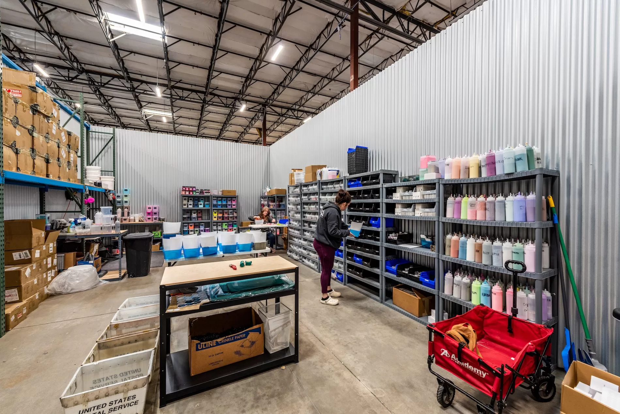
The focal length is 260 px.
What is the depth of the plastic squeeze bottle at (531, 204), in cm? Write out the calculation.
Opposite edges: (530, 191), (530, 221)
True size ≈ 27.4 cm
Apparent size = 221 - 191 = 30 px
Distance = focal length × true size / apparent size = 260 × 27.4 / 30 = 237.5 cm
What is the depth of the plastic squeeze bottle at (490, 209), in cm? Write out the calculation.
Opposite edges: (490, 194), (490, 220)
True size ≈ 27.2 cm
Apparent size = 220 - 194 = 26 px
Distance = focal length × true size / apparent size = 260 × 27.2 / 26 = 272.0 cm
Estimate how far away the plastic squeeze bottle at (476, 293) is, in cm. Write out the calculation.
Opposite edges: (476, 278), (475, 305)
True size ≈ 28.2 cm
Apparent size = √((476 - 475)² + (305 - 278)²) = 27 px
Distance = focal length × true size / apparent size = 260 × 28.2 / 27 = 271.6 cm
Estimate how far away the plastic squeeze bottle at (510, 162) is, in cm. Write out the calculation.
Opposite edges: (508, 146), (509, 173)
True size ≈ 25.7 cm
Apparent size = √((509 - 508)² + (173 - 146)²) = 27 px
Distance = focal length × true size / apparent size = 260 × 25.7 / 27 = 247.5 cm
